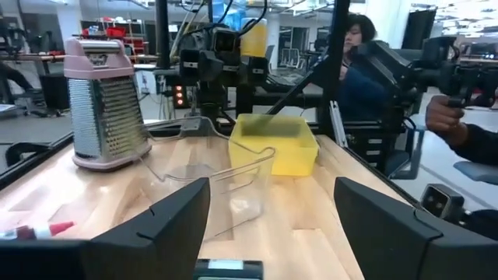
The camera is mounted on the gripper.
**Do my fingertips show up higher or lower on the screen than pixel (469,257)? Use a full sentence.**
The fingertips are higher in the photo.

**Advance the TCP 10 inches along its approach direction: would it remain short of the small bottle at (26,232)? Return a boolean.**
False

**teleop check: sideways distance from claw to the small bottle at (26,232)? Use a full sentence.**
In the left-right direction, the small bottle at (26,232) is displaced from the claw by 11.2 inches to the left.

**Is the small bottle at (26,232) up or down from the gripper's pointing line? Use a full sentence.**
In the end effector's frame, pointing straight at the small bottle at (26,232) requires the gripper to move down.

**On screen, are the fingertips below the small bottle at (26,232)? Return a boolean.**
False.

